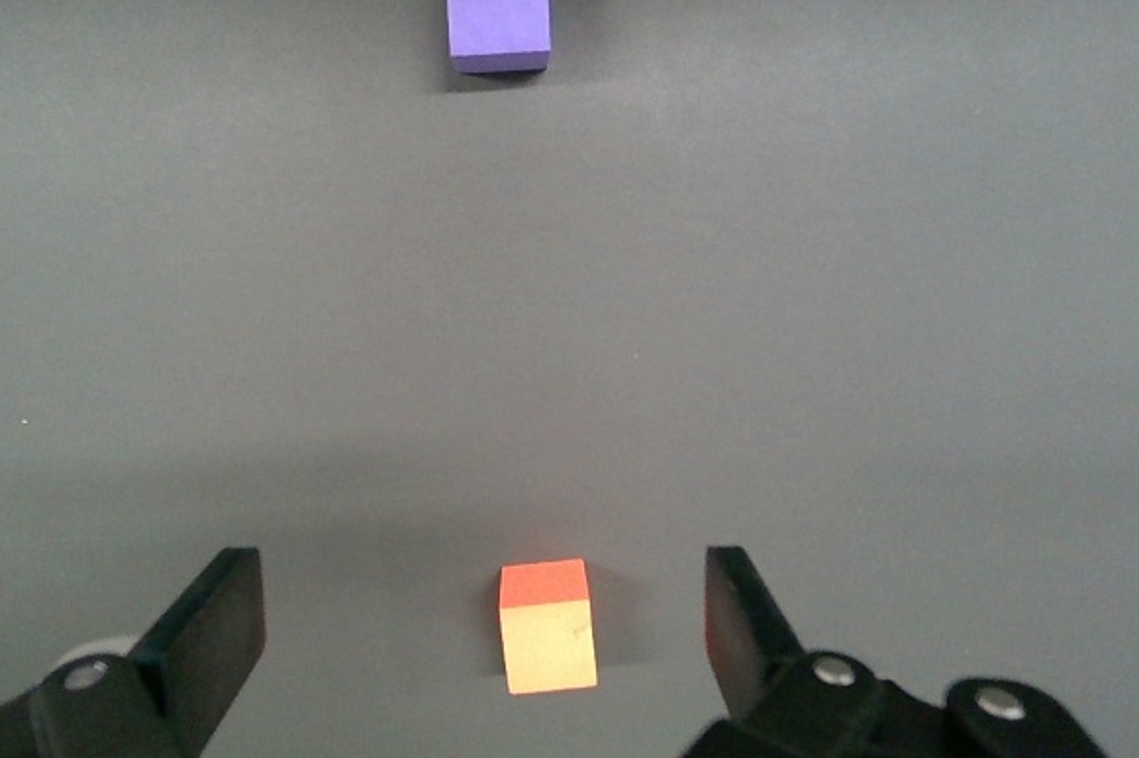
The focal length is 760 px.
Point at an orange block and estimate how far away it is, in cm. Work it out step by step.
Location: (545, 608)
Edges: (503, 631), (591, 622)
Span in pixels = sqrt((591 - 503)**2 + (631 - 622)**2) = 88 px
True span ~ 5.9 cm
Distance from the camera = focal length * true span / span in pixels = 760 * 5.9 / 88 = 51.0 cm
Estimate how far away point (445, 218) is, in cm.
53.1
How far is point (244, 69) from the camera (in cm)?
51.9
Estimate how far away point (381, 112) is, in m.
0.522
